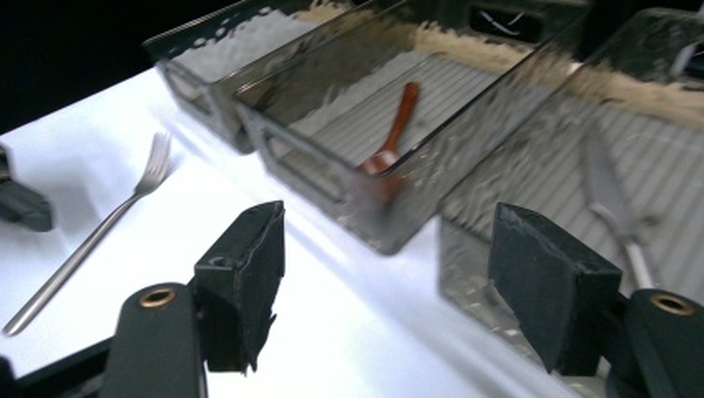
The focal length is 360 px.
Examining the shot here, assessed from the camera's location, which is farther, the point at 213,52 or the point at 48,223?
the point at 213,52

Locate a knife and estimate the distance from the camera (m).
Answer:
(610,199), 0.245 m

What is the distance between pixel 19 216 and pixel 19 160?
0.19 meters

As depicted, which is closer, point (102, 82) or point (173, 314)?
point (173, 314)

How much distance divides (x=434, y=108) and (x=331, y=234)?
0.17m

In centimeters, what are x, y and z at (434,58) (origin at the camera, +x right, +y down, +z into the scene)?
(9.5, -16.1, 41.4)

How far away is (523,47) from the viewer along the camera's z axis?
0.35 meters

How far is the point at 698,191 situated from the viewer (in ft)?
0.78

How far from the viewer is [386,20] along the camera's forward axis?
35.2 cm

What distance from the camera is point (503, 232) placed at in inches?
3.62

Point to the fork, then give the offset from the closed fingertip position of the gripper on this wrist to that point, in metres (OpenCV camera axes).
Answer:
(92, 241), offset (-0.220, 0.028, 0.179)

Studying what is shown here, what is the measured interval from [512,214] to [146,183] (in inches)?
13.24

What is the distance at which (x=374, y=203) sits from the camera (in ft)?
0.67

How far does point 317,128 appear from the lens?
34.9 centimetres

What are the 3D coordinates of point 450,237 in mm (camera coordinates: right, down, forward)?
(47, 18, 171)

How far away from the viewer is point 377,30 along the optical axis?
1.142ft

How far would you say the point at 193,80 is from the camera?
1.009 feet

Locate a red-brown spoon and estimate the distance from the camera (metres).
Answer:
[396, 131], 0.314 metres

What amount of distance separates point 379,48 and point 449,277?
0.26 meters

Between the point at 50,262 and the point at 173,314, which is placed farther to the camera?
the point at 50,262
